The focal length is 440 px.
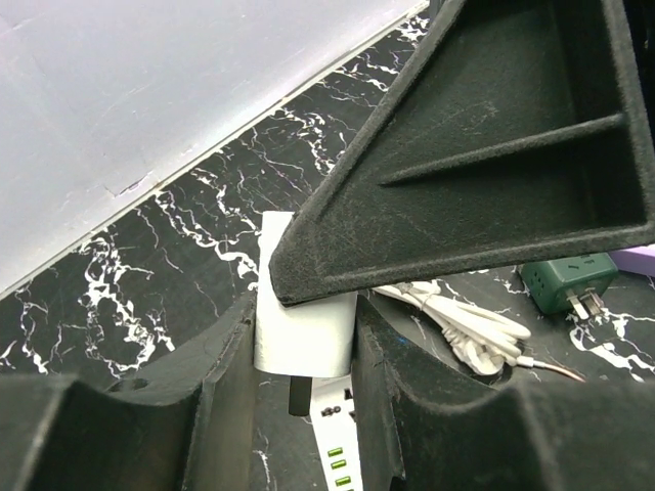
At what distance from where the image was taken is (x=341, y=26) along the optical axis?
2.289 feet

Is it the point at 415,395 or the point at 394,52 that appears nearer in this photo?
the point at 415,395

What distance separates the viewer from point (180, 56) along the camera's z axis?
0.56m

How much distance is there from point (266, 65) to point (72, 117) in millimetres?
277

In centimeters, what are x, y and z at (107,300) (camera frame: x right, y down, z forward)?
(-26.0, 6.5, 51.2)

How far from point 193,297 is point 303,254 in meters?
0.42

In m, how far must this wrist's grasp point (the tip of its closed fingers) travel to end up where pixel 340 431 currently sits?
0.25

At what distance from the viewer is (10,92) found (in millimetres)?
460

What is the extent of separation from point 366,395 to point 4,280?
623mm

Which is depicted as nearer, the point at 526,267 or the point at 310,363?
the point at 310,363

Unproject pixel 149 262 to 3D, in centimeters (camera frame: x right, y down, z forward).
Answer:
(-21.8, 2.1, 53.5)

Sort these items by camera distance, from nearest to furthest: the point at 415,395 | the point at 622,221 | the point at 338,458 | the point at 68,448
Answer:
the point at 68,448 → the point at 415,395 → the point at 622,221 → the point at 338,458

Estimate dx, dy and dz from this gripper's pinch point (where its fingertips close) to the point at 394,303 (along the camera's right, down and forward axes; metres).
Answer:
(0.075, 0.040, 0.302)

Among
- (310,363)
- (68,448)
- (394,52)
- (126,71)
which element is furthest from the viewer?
(394,52)

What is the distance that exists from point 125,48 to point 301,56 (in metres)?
0.27

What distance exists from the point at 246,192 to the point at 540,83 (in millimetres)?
503

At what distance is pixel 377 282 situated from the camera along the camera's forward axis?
10.2 cm

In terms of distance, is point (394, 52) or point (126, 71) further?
point (394, 52)

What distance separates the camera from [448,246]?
0.330ft

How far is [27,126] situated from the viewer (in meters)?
0.49

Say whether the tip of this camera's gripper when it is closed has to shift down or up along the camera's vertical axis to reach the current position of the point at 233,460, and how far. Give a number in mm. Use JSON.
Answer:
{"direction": "down", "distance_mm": 27}

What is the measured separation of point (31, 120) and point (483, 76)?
548 millimetres

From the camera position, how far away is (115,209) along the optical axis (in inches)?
23.54

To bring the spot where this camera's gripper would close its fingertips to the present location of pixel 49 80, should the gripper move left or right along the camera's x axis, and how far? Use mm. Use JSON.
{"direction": "left", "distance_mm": 301}

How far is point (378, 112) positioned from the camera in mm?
100

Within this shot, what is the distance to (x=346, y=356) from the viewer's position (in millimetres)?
117

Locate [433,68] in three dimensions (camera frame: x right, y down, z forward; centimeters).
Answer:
(2.3, -3.9, 9.9)
